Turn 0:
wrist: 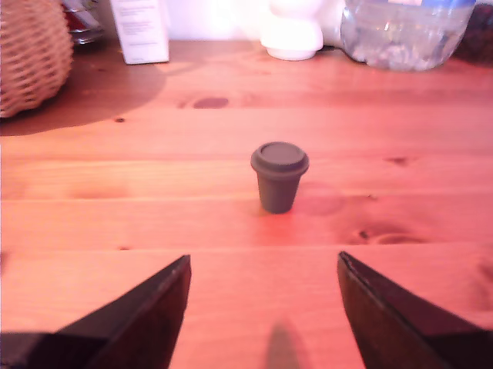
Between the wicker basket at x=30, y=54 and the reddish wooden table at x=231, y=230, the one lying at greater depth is the wicker basket.
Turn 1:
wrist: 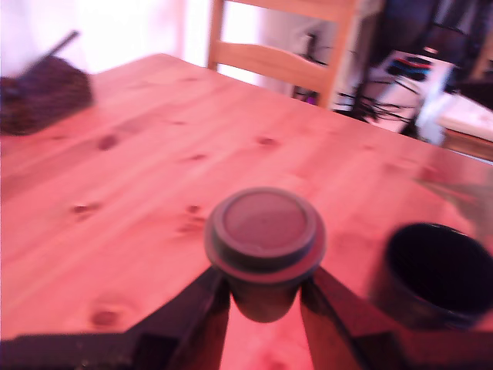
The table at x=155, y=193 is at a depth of 42.4 cm.
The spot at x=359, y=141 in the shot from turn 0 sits 30.2 cm from the camera.
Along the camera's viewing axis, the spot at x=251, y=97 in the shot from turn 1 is 63.6 cm out.
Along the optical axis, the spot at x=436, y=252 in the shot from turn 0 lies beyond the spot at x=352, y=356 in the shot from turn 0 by 4.8 cm.
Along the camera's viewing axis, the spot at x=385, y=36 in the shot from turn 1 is 208.7 cm out.
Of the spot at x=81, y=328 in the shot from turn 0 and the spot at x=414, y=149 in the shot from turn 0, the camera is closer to the spot at x=81, y=328 in the shot from turn 0.
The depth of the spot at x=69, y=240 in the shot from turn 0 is 21.2 cm.
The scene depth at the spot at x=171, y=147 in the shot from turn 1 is 49.9 cm.
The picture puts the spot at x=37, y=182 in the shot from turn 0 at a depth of 25.8 cm.
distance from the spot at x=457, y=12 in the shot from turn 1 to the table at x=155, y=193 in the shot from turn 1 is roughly 223.3 cm
